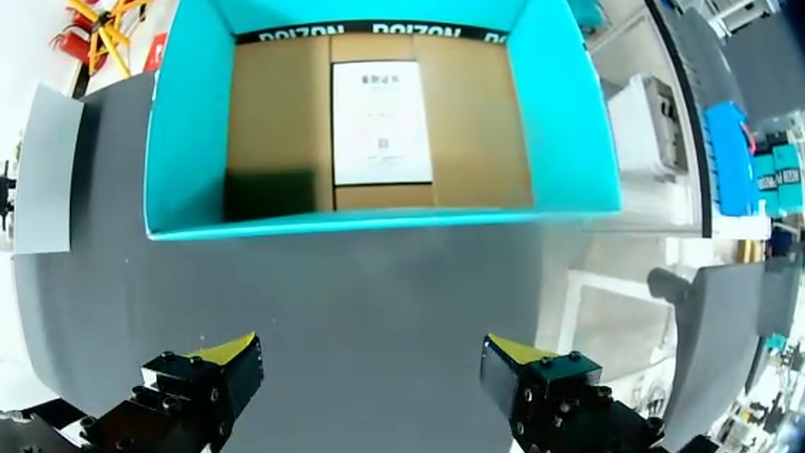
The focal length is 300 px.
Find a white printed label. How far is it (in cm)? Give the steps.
Pixel: (380, 124)
Endpoints: (333, 124), (426, 121)
Apparent size = √((426 - 333)² + (124 - 121)²) = 93 px
Real size ≈ 11.2 cm
Depth = focal length · real size / apparent size = 300 · 11.2 / 93 = 36.1 cm
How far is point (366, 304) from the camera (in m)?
0.35
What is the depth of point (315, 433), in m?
0.35
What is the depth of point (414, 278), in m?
0.35
